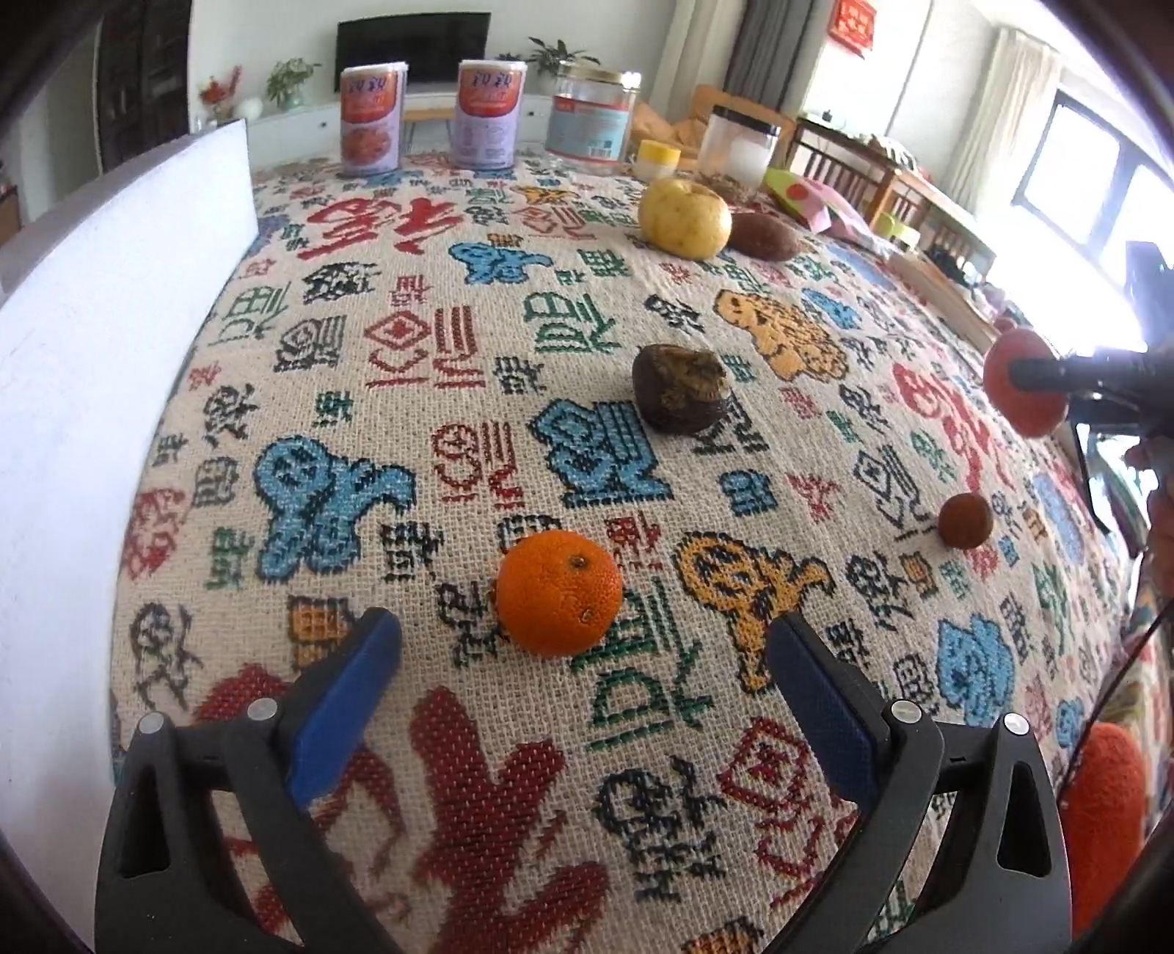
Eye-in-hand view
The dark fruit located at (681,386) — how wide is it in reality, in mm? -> 37 mm.
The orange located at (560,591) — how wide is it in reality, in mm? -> 31 mm.
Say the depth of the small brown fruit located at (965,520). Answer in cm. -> 15.6 cm.
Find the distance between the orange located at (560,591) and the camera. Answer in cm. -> 10.3 cm.
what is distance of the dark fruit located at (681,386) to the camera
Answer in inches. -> 6.4 in.
